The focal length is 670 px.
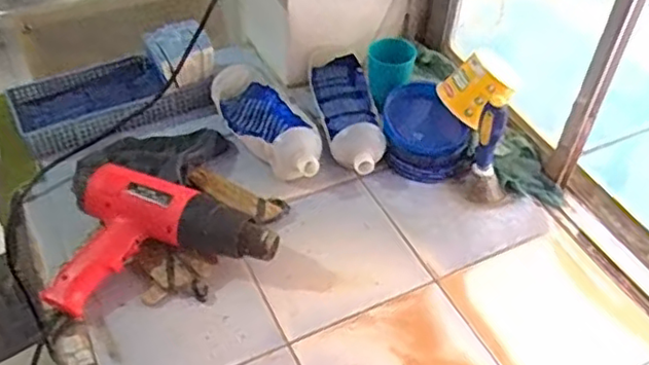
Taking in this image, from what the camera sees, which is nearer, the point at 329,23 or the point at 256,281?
the point at 256,281

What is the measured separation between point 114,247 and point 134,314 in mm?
82

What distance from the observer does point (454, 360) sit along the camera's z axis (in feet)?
2.440

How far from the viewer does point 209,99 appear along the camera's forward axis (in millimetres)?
1016

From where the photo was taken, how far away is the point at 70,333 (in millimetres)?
753

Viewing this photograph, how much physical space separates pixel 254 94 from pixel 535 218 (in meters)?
0.451

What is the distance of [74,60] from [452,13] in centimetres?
74.4

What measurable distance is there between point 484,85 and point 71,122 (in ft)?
1.902

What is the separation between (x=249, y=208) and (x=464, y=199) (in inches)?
11.60

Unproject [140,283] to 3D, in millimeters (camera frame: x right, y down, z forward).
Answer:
(-219, 120, 790)

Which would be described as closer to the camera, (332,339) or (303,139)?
(332,339)

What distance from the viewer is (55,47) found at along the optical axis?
1.260 meters

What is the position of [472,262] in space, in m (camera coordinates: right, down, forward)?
(0.187, 0.101, 0.841)

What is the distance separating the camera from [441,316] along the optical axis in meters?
0.783

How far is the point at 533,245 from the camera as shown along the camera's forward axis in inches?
33.60

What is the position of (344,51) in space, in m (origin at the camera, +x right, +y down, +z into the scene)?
(0.032, -0.213, 1.087)

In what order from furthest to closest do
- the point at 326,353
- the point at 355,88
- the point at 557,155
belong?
the point at 355,88 > the point at 557,155 > the point at 326,353

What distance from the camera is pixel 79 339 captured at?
0.747 metres

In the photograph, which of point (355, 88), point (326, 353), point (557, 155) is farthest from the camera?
point (355, 88)

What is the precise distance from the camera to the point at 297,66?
1068mm

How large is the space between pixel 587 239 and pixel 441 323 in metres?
0.250

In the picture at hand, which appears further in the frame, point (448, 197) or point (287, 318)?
point (448, 197)

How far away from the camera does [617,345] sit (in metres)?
0.761
